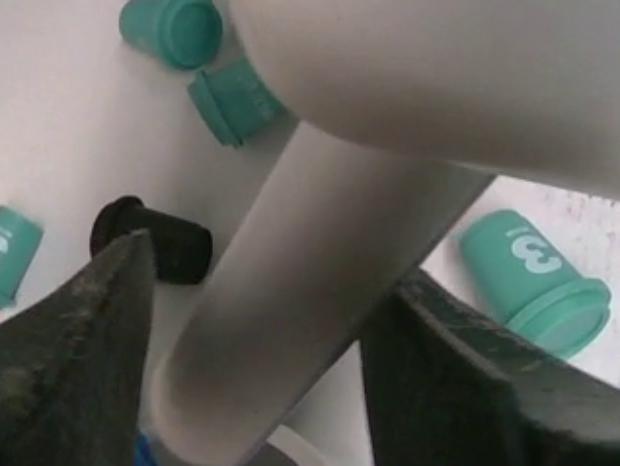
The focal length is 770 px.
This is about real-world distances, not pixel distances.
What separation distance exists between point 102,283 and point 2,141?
299 millimetres

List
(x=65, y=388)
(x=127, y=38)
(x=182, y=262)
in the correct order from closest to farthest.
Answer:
(x=65, y=388) → (x=182, y=262) → (x=127, y=38)

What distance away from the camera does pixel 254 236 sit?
0.364ft

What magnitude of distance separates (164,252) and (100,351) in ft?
0.640

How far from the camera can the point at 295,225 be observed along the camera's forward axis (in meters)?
0.105

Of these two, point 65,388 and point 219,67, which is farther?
point 219,67

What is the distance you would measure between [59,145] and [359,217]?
0.989 ft

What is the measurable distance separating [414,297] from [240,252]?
0.095ft

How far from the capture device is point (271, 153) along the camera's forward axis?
32.0 centimetres

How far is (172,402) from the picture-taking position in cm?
13.3

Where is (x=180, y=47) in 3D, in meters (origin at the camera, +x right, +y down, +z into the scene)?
(-0.056, -0.081, 0.323)

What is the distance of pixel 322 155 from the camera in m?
0.099

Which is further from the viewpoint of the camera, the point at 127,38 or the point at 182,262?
the point at 127,38

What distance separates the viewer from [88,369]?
0.100 m

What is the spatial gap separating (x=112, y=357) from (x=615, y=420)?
0.070 metres

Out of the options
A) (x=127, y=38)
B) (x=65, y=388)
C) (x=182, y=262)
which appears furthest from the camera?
(x=127, y=38)

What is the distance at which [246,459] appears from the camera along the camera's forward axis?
14.1 centimetres

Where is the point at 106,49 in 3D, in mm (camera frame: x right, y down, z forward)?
(-103, -92, 370)

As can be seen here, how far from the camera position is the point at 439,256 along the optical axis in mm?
283

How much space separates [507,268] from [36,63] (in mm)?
271

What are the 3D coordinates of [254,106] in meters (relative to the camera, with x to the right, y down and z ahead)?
(-0.023, -0.051, 0.302)

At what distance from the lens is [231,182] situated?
324 mm
